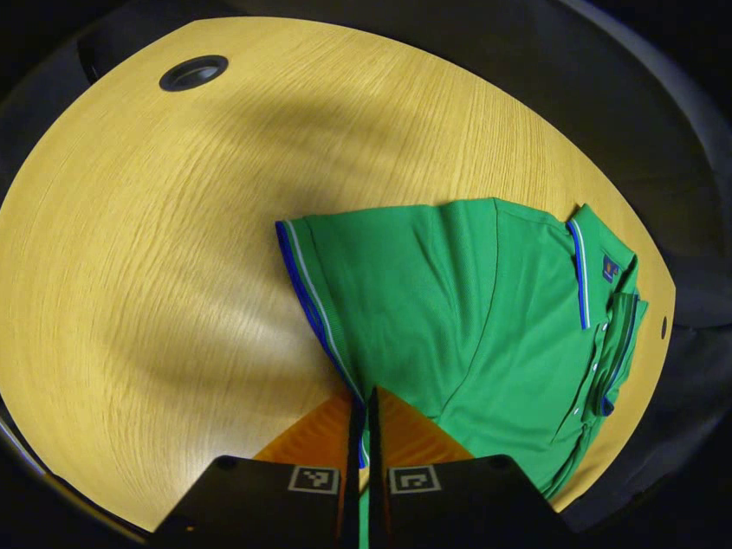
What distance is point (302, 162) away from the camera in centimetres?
13.5

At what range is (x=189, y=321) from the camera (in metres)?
0.11

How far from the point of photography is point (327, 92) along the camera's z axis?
0.471 ft

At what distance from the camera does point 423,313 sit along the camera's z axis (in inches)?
5.68

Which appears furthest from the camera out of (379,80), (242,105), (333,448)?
(379,80)

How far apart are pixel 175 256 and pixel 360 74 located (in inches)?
7.27

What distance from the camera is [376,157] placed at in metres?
0.15

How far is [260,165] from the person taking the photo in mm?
128

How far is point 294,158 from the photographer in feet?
0.44

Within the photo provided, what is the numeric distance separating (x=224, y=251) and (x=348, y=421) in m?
0.10

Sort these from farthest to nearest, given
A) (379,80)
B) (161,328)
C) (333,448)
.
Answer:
(379,80) > (161,328) > (333,448)

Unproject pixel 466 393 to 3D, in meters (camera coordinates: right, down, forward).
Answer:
(0.061, 0.082, 0.147)

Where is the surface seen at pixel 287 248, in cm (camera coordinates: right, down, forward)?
(-3.8, -1.4, 12.7)

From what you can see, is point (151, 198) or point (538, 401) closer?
point (151, 198)

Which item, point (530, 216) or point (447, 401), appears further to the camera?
point (530, 216)

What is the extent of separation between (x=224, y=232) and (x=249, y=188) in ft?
0.09

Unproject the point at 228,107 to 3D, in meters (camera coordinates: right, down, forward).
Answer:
(-0.085, -0.117, 0.125)

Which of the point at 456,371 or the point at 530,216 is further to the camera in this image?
the point at 530,216

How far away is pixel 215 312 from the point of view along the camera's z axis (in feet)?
0.38

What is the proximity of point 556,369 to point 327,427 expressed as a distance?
0.18 metres

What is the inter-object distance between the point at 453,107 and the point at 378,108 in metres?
0.07

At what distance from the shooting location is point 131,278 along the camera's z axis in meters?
0.10

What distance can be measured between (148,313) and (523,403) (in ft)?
0.81
